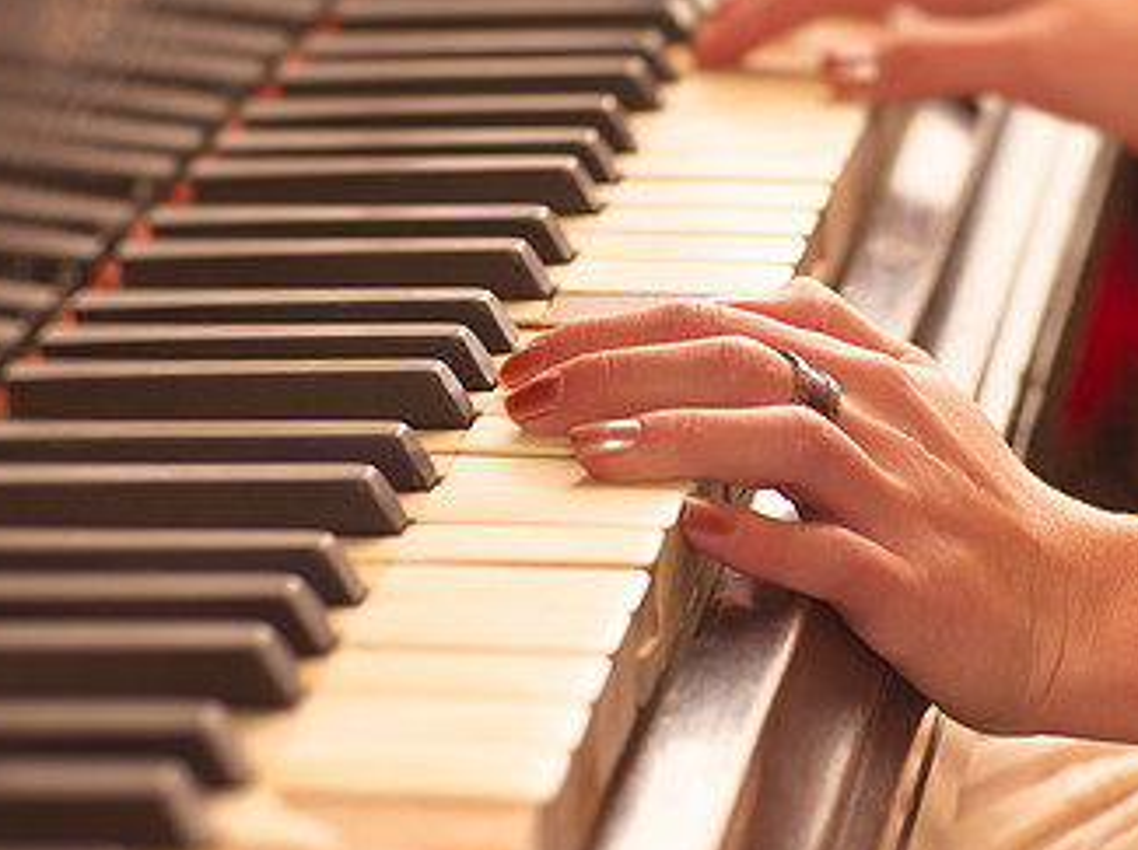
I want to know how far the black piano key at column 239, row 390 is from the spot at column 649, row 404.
84 mm
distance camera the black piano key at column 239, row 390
863 mm
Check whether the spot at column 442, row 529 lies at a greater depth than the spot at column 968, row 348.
no
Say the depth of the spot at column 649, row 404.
836 mm
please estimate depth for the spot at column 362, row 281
926 mm
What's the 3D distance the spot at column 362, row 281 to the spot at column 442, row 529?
120 mm
